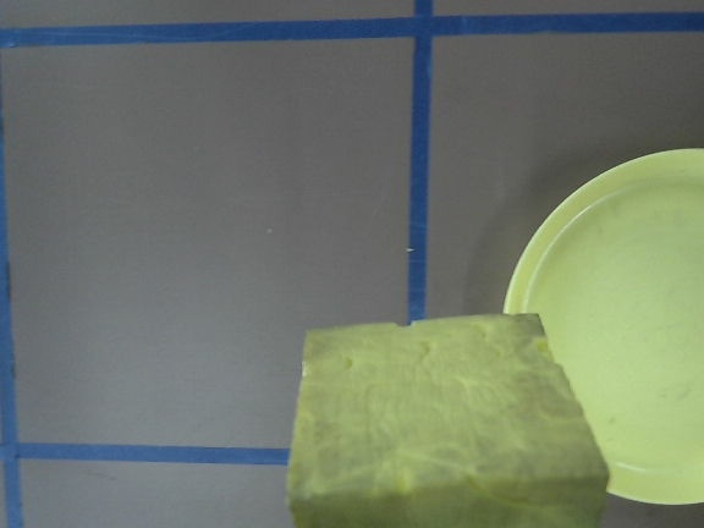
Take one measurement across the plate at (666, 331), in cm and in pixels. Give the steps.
True size ≈ 18.2 cm
Edges: (642, 157), (642, 501)
Size in pixels = 501 - 157 = 344 px
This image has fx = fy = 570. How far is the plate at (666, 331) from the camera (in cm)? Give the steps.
Depth = focal length × true size / size in pixels = 570 × 18.2 / 344 = 30.2 cm
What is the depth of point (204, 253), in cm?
32.1
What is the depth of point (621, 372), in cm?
31.2
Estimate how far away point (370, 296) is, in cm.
31.8
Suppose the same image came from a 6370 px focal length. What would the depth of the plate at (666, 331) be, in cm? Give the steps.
Depth = focal length × true size / size in pixels = 6370 × 18.2 / 344 = 337.0 cm
